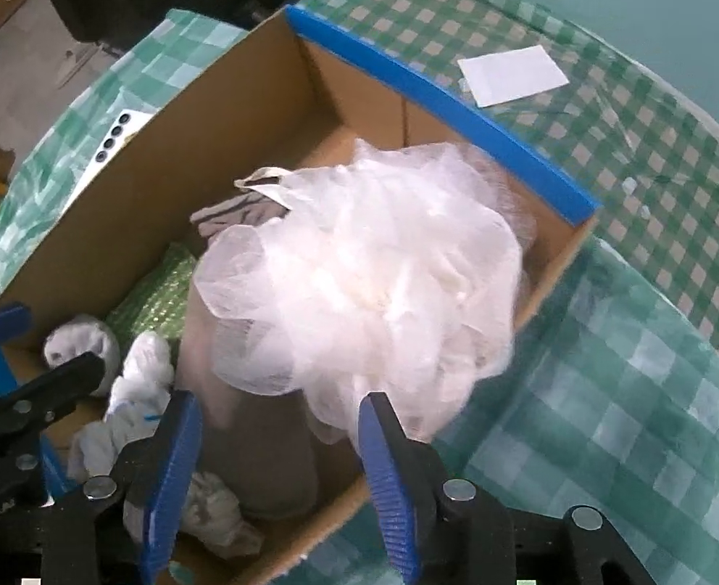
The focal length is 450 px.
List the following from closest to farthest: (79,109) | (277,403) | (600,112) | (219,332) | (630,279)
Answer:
(219,332) → (277,403) → (630,279) → (79,109) → (600,112)

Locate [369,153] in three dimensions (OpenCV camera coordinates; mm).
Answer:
(6, -67, 212)

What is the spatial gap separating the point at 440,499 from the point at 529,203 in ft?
0.60

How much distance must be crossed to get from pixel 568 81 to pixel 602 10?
0.17m

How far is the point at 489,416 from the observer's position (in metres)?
0.28

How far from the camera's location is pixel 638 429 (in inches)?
10.27

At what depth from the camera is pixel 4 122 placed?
1.36 meters

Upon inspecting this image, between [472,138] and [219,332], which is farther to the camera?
[472,138]

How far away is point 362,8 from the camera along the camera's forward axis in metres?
0.80

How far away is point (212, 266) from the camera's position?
0.674 ft

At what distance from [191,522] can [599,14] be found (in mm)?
935

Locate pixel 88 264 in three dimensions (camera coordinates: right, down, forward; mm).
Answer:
(-181, -19, 261)

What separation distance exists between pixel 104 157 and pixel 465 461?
15.50 inches

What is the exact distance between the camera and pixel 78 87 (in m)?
1.33

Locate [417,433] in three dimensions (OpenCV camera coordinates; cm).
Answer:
(2.4, 5.5, 17.0)

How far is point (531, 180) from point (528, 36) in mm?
727

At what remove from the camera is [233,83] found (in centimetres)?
25.9

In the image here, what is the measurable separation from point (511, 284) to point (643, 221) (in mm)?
635

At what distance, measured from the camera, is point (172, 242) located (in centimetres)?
31.6

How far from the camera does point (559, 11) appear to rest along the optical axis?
0.68 m

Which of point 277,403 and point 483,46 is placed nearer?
point 277,403

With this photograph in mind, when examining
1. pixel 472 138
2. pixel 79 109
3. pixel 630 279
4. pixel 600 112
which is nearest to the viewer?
pixel 472 138

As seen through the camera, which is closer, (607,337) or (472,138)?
(472,138)
